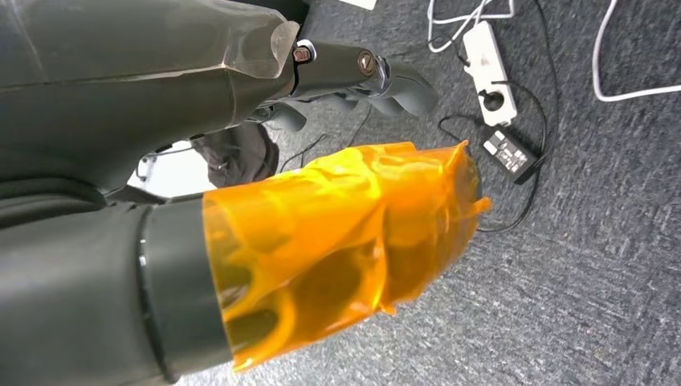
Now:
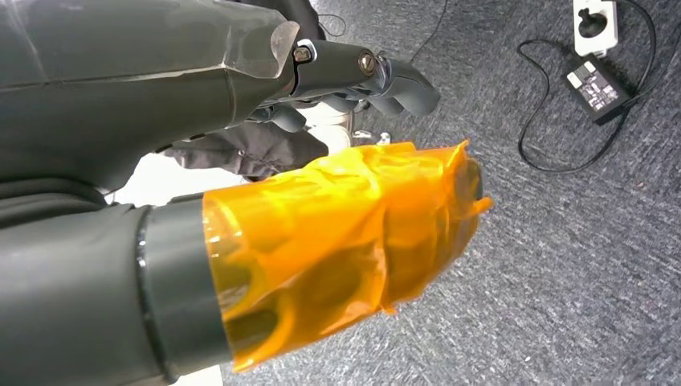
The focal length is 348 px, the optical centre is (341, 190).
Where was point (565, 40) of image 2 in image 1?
[477, 113]
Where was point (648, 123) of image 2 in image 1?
[557, 179]
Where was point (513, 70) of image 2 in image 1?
[440, 142]
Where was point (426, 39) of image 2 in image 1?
[362, 121]
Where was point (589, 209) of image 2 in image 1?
[528, 263]
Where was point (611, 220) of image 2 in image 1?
[550, 271]
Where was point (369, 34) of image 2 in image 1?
[312, 120]
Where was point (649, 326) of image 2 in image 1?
[607, 375]
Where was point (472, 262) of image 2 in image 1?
[437, 331]
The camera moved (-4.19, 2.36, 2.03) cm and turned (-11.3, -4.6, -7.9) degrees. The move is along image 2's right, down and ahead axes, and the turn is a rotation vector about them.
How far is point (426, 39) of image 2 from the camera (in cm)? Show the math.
Match in image 1: (362, 121)
Lens distortion: small
Without the rotation = (362, 121) rotated by (11.3, 4.6, 7.9) degrees = (407, 51)
Disparity in x = 407 - 426 = -19 px
Pixels from centre = 407 - 341 = 66 px
Depth = (focal length * move right - pixels from centre * move ahead) / disparity = (348 * (-4.19) - 66 * 2.03) / (-19) = (-1458.12 - 133.98) / (-19) = -1592.1 / (-19) = 83.8 cm
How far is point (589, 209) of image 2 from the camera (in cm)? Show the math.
Match in image 1: (528, 263)
Lens distortion: small
Without the rotation = (528, 263) rotated by (11.3, 4.6, 7.9) degrees = (552, 222)
Disparity in x = 552 - 589 = -37 px
Pixels from centre = 552 - 341 = 211 px
Depth = (focal length * move right - pixels from centre * move ahead) / disparity = (348 * (-4.19) - 211 * 2.03) / (-37) = (-1458.12 - 428.33) / (-37) = -1886.45 / (-37) = 51.0 cm
